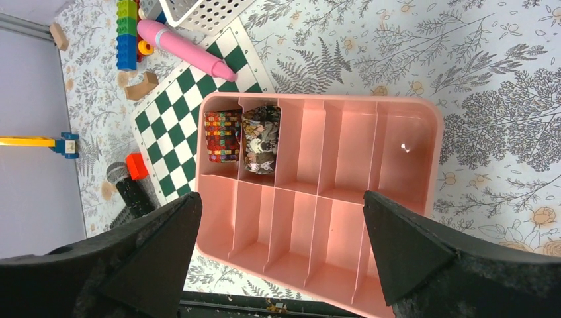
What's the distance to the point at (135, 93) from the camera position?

58.2 centimetres

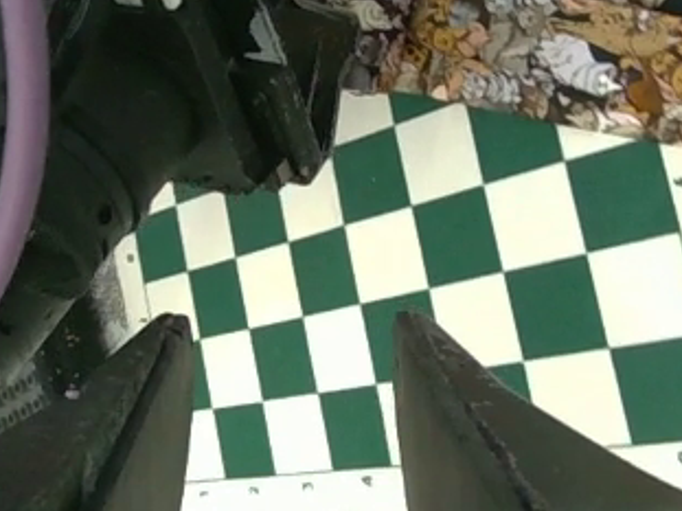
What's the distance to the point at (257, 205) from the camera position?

47.7 centimetres

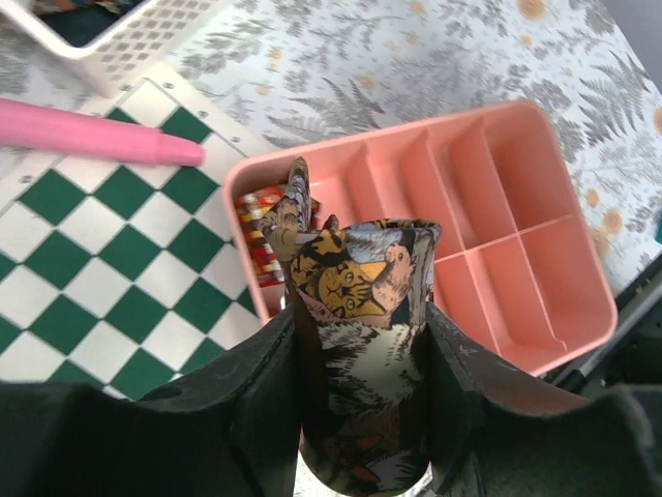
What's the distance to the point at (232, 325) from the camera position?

39.6 centimetres

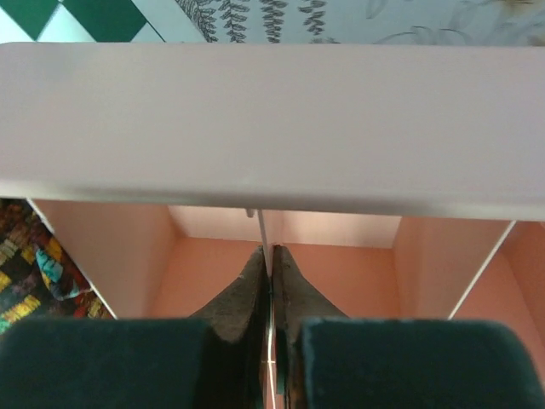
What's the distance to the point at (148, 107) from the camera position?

9.8 centimetres

